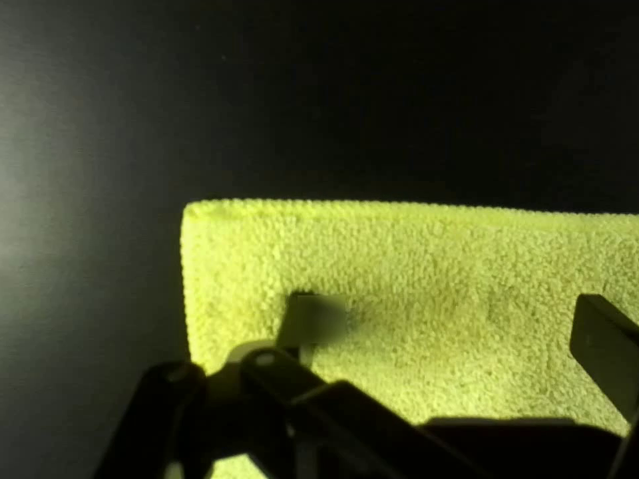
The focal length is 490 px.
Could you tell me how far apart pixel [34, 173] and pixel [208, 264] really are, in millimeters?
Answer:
That's roughly 55 mm.
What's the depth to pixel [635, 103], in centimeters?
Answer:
It's 14.6 cm away.
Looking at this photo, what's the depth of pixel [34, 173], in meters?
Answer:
It's about 0.146 m away.
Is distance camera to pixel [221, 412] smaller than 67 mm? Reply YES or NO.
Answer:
NO.
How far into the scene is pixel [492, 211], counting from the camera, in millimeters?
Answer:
That's 154 mm.
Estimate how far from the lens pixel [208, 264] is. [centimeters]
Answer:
The camera is 15.5 cm from pixel [208, 264].
